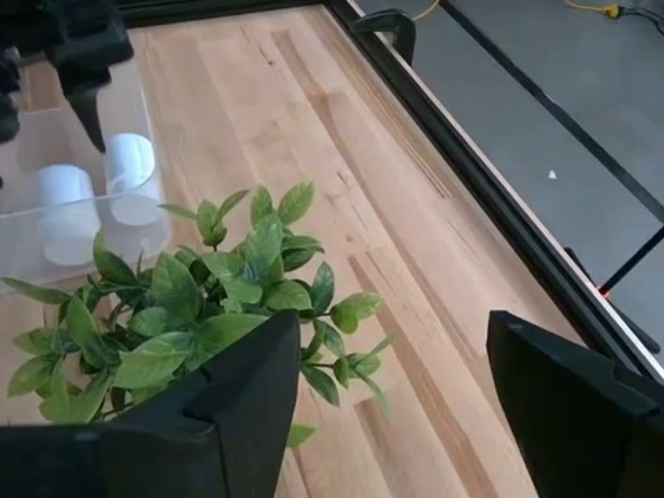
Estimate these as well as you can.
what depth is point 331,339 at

22.4 centimeters.

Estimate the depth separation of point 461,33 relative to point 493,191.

204.2 centimeters.

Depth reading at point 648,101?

217.5 centimeters.

